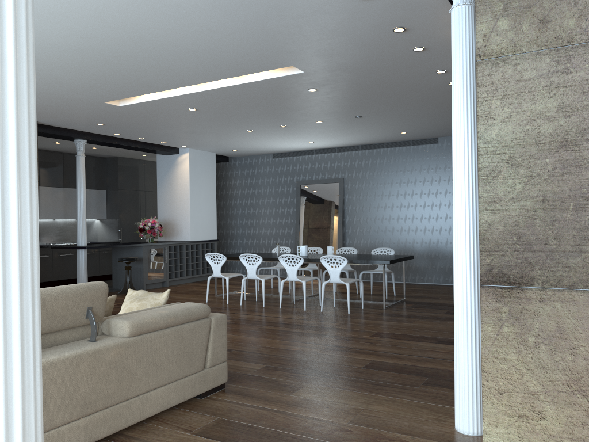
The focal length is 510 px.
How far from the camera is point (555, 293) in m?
2.13

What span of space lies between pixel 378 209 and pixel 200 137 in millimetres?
4047

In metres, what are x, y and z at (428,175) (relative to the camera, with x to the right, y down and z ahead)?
(2.76, -0.94, 10.49)

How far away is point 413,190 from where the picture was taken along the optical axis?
35.0 ft

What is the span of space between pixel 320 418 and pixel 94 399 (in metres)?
1.43

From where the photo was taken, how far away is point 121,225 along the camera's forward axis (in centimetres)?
1251

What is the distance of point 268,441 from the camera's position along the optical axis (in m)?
3.04

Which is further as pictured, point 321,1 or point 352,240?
point 352,240

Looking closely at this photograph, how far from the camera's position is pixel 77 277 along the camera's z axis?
9371 mm

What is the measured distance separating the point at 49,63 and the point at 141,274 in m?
5.63

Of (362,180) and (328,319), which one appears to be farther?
(362,180)

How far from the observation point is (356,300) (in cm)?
831

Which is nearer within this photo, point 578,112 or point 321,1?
point 578,112

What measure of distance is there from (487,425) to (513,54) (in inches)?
64.3

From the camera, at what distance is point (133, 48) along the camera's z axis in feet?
16.1

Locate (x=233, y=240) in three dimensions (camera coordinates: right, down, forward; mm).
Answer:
(-1544, 490, 12977)

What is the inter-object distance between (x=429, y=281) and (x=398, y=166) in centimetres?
249

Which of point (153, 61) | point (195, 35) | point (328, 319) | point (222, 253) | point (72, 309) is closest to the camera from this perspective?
point (72, 309)

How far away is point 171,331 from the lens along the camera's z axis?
11.5 ft

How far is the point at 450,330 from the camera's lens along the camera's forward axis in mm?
6040

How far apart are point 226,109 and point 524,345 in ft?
20.2

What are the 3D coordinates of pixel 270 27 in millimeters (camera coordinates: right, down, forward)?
(-213, -1680, 4442)

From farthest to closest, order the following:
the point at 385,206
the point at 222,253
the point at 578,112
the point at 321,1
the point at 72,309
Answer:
the point at 222,253 > the point at 385,206 > the point at 321,1 > the point at 72,309 > the point at 578,112
